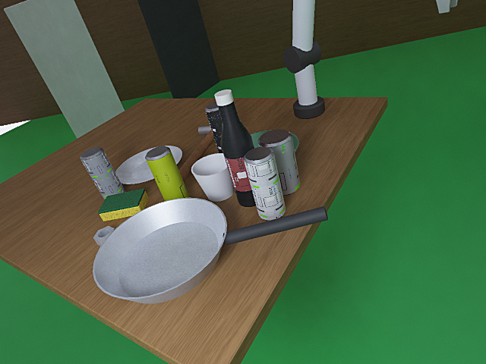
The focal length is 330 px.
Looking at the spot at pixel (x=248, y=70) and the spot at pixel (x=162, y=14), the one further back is the spot at pixel (x=248, y=70).
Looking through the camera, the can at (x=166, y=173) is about 67.6 centimetres away.
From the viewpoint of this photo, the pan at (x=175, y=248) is 61.9 centimetres away.
